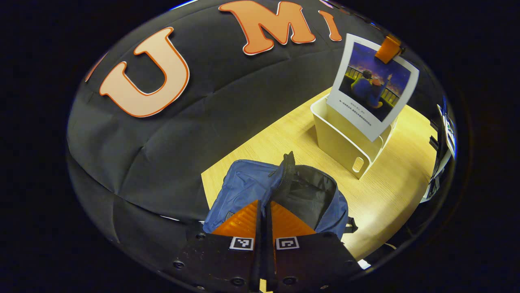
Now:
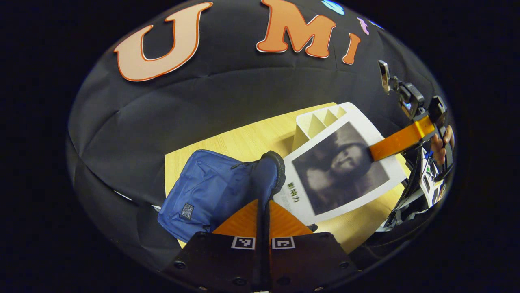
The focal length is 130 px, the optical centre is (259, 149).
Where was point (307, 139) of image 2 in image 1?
[327, 125]
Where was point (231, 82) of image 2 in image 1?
[237, 92]
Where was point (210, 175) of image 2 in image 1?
[250, 183]
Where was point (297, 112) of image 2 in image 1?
[312, 100]
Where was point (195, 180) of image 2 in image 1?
[236, 189]
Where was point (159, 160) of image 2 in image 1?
[196, 180]
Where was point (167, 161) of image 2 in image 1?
[204, 179]
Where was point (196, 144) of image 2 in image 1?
[226, 157]
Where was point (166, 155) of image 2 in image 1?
[202, 174]
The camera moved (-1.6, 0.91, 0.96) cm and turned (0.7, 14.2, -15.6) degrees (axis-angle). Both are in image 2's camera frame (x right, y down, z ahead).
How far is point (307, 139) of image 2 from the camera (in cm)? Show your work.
In image 1: (327, 125)
Lens distortion: too large to triangulate
Depth ≈ 35.3 cm
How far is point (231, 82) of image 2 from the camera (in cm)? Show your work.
In image 1: (237, 92)
Lens distortion: too large to triangulate
Depth ≈ 38.5 cm
